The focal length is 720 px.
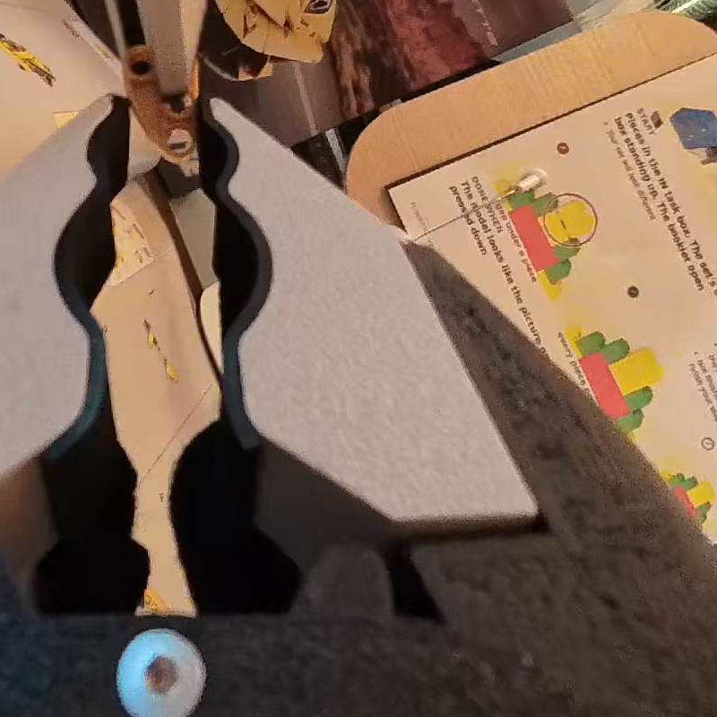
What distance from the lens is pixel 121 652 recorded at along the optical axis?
2.16 inches

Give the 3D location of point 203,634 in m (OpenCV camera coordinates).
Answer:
(-0.012, 0.019, 0.056)

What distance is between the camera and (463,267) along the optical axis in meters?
0.424

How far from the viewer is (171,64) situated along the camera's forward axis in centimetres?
12.5

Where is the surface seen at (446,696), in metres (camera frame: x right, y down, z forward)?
(0.004, 0.021, 0.058)

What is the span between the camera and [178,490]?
360 millimetres

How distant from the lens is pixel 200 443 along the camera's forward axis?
0.392m

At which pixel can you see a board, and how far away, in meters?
[710, 251], 0.458 meters

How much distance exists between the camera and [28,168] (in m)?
0.098

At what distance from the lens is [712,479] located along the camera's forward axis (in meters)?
0.470

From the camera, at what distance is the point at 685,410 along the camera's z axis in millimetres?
463
